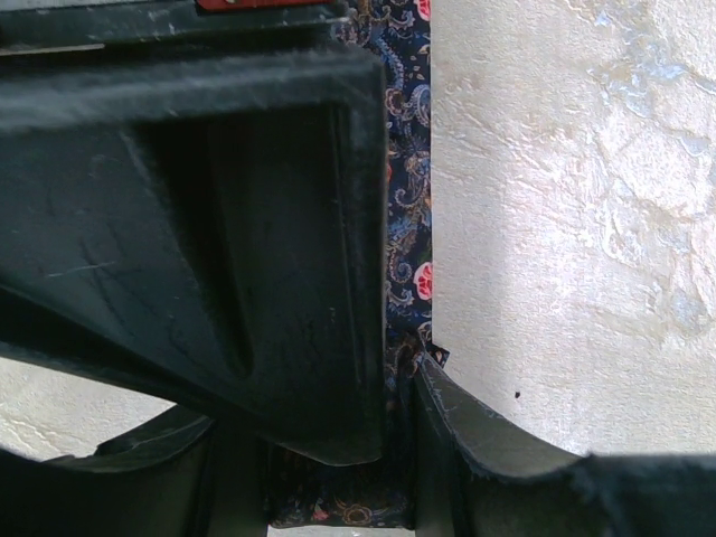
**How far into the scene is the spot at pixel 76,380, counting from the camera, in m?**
0.162 metres.

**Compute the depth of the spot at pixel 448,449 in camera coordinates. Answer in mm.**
73 millimetres.

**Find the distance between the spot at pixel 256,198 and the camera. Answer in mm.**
57 millimetres.

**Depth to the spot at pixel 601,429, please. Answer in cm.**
15.7 centimetres.

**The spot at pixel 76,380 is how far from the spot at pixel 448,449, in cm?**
14.0 centimetres.

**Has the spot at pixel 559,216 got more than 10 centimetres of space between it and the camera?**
Yes.

